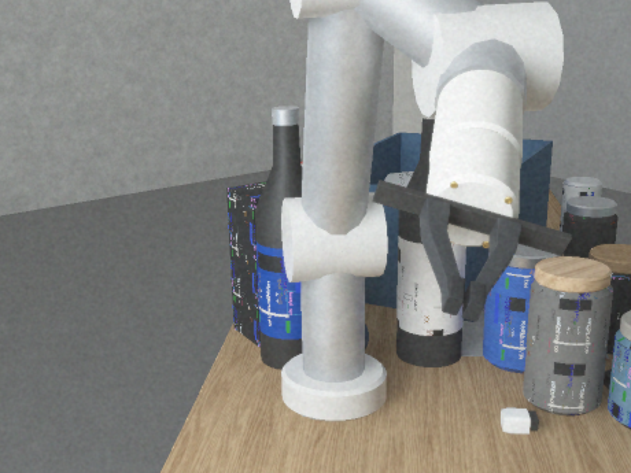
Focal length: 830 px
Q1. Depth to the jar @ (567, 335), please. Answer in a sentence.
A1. The distance between the lens and the jar @ (567, 335) is 33.2 inches.

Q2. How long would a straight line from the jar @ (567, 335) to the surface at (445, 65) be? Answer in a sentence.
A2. In the real scene, the jar @ (567, 335) and the surface at (445, 65) are separated by 13.2 inches, point to point.

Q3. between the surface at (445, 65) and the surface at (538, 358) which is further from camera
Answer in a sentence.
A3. Seen from the camera, of the surface at (445, 65) and the surface at (538, 358) the further one is the surface at (538, 358).

